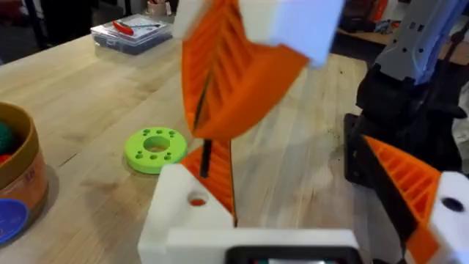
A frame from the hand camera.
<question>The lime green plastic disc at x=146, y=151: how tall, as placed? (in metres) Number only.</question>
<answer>0.020</answer>
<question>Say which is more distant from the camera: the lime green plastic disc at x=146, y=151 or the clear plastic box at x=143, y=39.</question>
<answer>clear plastic box</answer>
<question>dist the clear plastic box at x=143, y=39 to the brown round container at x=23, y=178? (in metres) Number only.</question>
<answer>0.514</answer>
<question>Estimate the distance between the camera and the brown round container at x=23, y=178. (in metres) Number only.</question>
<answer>0.253</answer>
